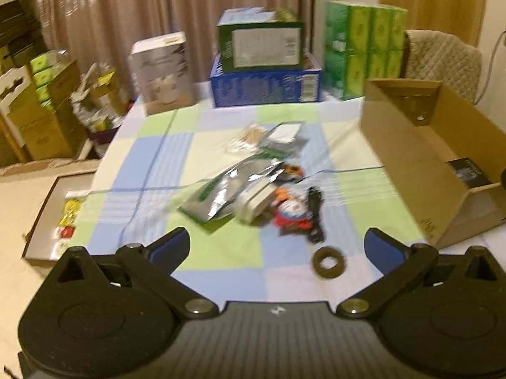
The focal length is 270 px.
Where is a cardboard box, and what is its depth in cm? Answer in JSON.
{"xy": [438, 199], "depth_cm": 32.6}
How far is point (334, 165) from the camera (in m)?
0.502
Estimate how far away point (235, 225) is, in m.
0.396
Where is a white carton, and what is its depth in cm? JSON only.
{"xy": [157, 61], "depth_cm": 56.4}
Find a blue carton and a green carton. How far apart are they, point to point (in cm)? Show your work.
Blue carton: pixel (256, 87), depth ≈ 64.3 cm
Green carton: pixel (345, 70), depth ≈ 64.7 cm
Offset in the image plane ≈ 23.5 cm
Depth offset = 64.7 − 64.3 = 0.4 cm
Straight-line distance = √(offset in the image plane² + depth offset²) = √(23.5² + 0.4²) = 23.5 cm
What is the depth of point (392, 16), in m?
0.603
